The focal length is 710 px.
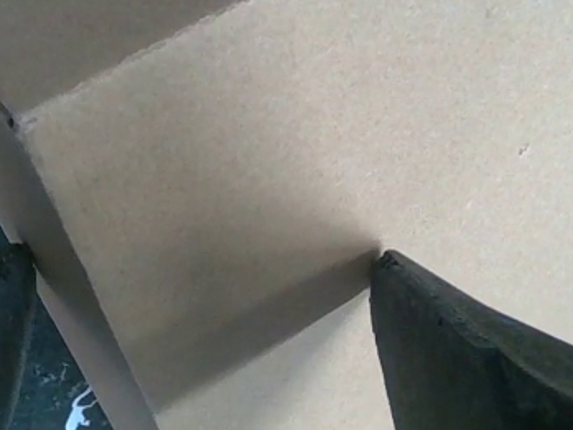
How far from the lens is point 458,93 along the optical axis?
0.141 m

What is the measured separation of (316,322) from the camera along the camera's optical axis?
5.89 inches

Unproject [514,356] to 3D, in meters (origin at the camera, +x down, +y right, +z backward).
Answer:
(0.017, 0.027, -0.091)

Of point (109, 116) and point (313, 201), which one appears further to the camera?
point (313, 201)

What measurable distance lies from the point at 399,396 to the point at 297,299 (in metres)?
0.026

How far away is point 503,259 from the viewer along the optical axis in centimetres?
19.0

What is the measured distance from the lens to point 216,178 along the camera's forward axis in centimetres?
11.2

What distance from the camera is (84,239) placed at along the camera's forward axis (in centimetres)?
10.2

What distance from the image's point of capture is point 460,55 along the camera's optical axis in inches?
5.33

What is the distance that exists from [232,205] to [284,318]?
34 mm

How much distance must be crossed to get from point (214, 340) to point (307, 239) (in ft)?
0.082

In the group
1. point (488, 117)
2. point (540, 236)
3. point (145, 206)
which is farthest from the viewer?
point (540, 236)

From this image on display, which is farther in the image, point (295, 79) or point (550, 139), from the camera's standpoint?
point (550, 139)

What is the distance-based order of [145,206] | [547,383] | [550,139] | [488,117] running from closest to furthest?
[547,383], [145,206], [488,117], [550,139]

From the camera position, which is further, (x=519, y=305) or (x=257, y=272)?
(x=519, y=305)

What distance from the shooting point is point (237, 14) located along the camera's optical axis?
0.099 m

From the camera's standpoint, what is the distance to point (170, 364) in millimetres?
128

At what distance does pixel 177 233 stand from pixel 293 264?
3.0 cm

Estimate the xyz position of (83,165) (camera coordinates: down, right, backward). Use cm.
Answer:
(-0.7, -2.8, -9.6)

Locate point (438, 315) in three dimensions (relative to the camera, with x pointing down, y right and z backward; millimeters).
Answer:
(15, 22, -111)

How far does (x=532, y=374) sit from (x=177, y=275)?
5.7cm

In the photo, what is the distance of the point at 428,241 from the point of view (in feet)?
0.529

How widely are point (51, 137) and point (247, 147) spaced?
1.31 inches
